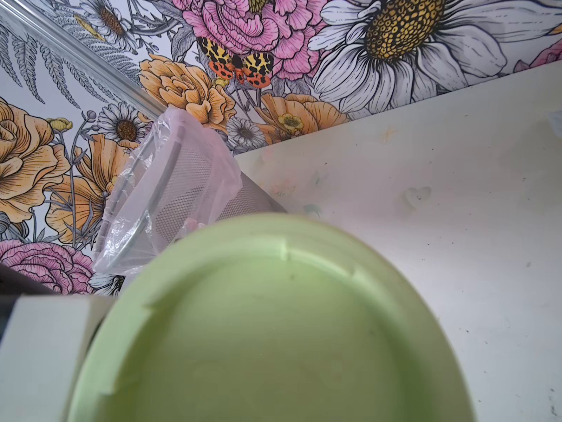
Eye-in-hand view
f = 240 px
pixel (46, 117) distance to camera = 53 cm.
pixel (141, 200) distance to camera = 27 cm.
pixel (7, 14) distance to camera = 49 cm.
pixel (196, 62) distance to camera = 51 cm.
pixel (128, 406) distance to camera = 5 cm.
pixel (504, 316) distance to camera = 26 cm.
